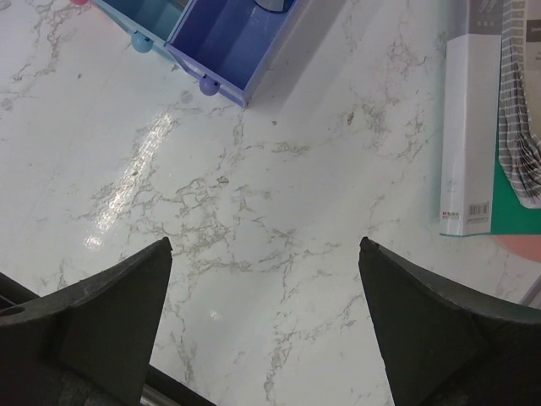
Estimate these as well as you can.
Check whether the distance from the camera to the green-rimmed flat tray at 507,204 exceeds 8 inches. yes
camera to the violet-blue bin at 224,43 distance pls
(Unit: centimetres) I'd say 33.8 centimetres.
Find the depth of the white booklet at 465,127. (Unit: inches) Roughly 12.2 inches.
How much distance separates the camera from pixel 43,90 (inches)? Roughly 13.8 inches.
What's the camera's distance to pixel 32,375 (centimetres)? The depth is 6.2 centimetres.
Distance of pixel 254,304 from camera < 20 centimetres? no
